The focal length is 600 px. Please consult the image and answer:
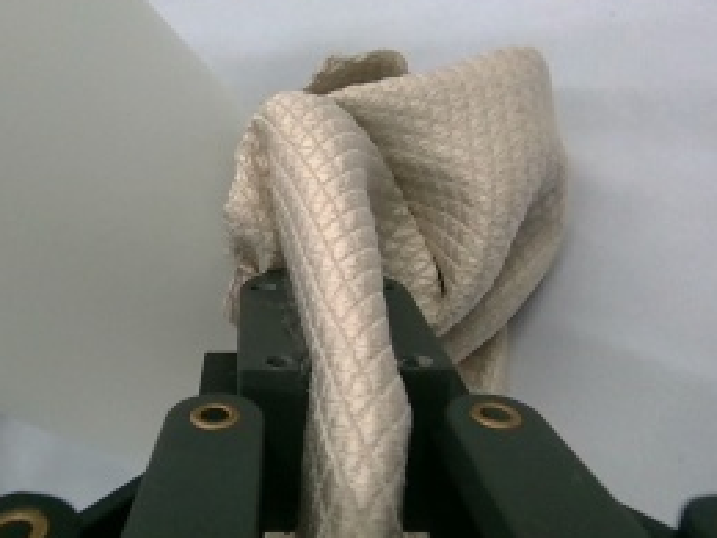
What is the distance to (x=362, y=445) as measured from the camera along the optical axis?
2.83 inches

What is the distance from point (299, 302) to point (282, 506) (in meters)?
0.029

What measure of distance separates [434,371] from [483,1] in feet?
0.616

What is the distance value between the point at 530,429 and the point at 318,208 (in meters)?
0.042

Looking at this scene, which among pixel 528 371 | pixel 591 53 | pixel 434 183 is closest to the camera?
pixel 434 183

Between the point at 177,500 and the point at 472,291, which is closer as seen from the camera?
the point at 177,500

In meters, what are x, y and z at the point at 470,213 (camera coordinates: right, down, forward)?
(0.020, -0.010, 0.116)

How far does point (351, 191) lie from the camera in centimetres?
9.3

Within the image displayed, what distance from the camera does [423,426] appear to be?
8.1 centimetres

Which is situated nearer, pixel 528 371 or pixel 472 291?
pixel 472 291

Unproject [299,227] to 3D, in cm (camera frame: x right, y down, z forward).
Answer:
(-0.9, -0.6, 9.1)

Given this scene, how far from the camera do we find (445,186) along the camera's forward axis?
118 millimetres

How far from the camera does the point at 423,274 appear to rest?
0.124 meters

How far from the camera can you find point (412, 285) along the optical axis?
0.405 feet

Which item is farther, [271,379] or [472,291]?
[472,291]

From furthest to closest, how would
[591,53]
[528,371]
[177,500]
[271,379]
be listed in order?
[591,53] > [528,371] > [271,379] > [177,500]

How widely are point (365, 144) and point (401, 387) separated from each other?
0.045 m

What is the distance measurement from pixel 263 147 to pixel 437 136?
0.034 metres

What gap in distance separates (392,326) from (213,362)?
28 mm

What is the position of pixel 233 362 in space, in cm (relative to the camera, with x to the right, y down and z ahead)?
(-2.0, 1.5, 9.2)

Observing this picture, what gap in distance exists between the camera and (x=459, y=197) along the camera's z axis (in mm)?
117

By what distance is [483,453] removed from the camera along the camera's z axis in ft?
0.220

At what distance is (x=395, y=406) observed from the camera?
0.076 metres
